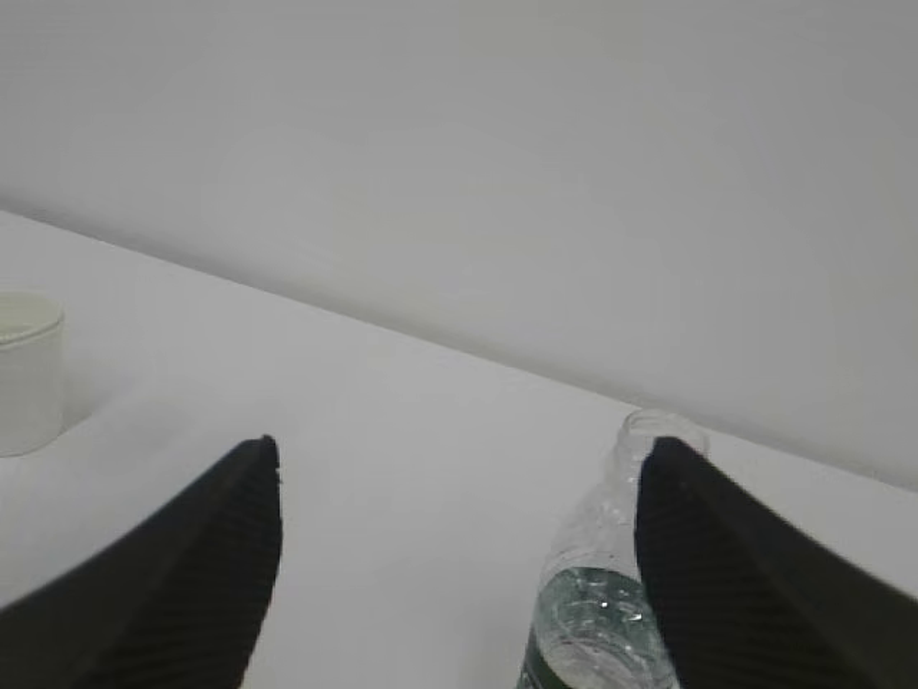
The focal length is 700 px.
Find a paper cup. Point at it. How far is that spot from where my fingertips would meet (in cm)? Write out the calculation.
Where the fingertips would meet: at (455, 465), depth ≈ 12.1 cm
Paper cup: at (30, 316), depth ≈ 42.6 cm
Forward = object depth - fingertip depth = 42.6 - 12.1 = 30.5 cm
Right of the fingertips ≈ -25.8 cm
Down from the fingertips ≈ -2.6 cm
Straight-line distance = √(forward² + right² + down²) = √(30.5² + (-25.8)² + (-2.6)²) = 40.0 cm
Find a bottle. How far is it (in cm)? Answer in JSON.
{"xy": [594, 638], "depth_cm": 25.6}
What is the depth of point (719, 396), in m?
0.544
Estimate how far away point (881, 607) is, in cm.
7.1
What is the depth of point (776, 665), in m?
0.074
